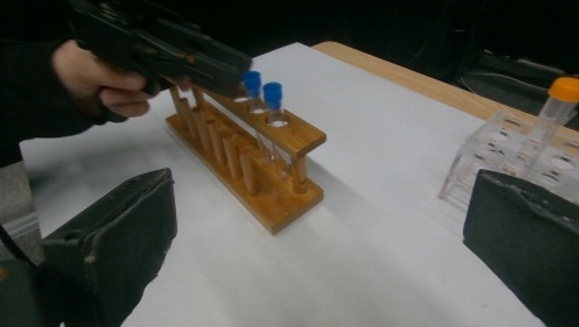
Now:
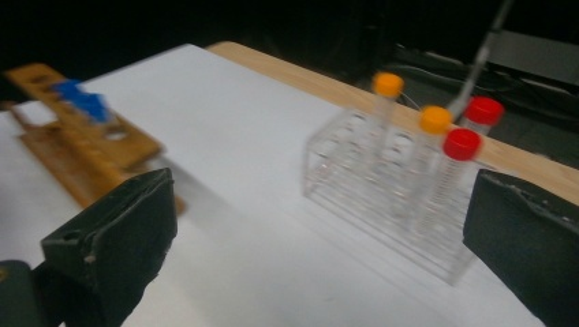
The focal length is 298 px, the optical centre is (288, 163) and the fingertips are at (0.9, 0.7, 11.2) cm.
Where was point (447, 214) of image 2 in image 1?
out of view
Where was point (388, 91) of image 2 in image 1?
[570, 96]
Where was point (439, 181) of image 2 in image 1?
out of view
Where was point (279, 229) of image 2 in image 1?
[418, 227]
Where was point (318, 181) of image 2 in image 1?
[454, 184]
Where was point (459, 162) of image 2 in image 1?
out of view
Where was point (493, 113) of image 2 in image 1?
out of view
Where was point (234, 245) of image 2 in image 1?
[375, 238]
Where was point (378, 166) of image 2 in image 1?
[547, 174]
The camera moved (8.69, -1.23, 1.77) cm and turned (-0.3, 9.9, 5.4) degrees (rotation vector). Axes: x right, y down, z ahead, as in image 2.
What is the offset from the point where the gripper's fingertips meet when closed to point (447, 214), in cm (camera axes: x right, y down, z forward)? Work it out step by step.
Same point in image 1: out of view, so can't triangulate
Depth ≈ 20.8 cm
Right of the camera = (x - centre x) × depth / focal length = (447 - 288) × 20.8 / 298 = 11.1 cm
Down from the camera = (y - centre y) × depth / focal length = (214 - 163) × 20.8 / 298 = 3.6 cm
From the fingertips = (right, down, depth) - fingertips = (11.1, 3.6, 20.8) - (0.9, 0.7, 11.2) = (10.2, 2.9, 9.6) cm
Is that point where the fingertips would close? no
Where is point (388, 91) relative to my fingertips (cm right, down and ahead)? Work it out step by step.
Same point in image 1: (570, 96)
Lens distortion: small
Corrected for the turn = (570, 96) rotated by (0.3, -9.9, -5.4) degrees = (479, 82)
Shift in x = 479 - 388 = 91 px
Pixels from centre = 479 - 288 = 191 px
Depth = (focal length × move right - pixels from centre × move ahead) / shift = (298 × 8.69 - 191 × 1.77) / 91 = (2589.62 - 338.07) / 91 = 2251.55 / 91 = 24.7 cm
Right of the camera = (x - centre x) × depth / focal length = (388 - 288) × 24.7 / 298 = 8.3 cm
Down from the camera = (y - centre y) × depth / focal length = (91 - 163) × 24.7 / 298 = -6.0 cm
From the fingertips = (right, down, depth) - fingertips = (8.3, -6.0, 24.7) - (0.9, 0.7, 11.2) = (7.4, -6.7, 13.5) cm
Is that point where the fingertips would close? no
